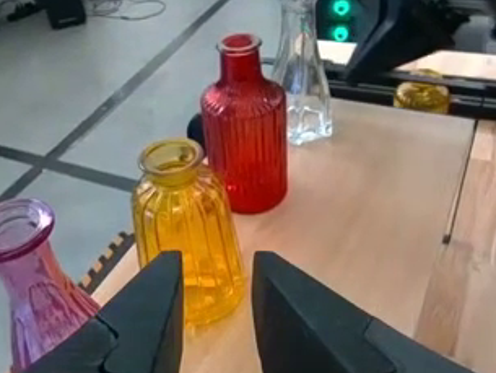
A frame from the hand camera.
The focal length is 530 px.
Prompt: Measuring distance in pixels from the image's bottom edge, which of the red vase near (243, 100) or the amber-yellow vase near (181, 209) is closer?
Response: the amber-yellow vase

Prompt: Suppose a radar at the camera lens pinged once. Would the echo off the pink vase near (7, 235) arrive before the echo off the red vase near (243, 100)?
Response: yes

Prompt: To make the pink vase near (7, 235) as far from the camera as the red vase near (243, 100), which way would the pink vase near (7, 235) need to move, away from the camera or toward the camera?
Response: away from the camera

Prompt: If the picture stays fixed, which way must the frame move to put the pink vase near (7, 235) in the centre, right or left?
Response: left

Prompt: If the amber-yellow vase near (181, 209) tows the pink vase near (7, 235) behind it, which way is the pair heading in the image, left or right?
Response: right

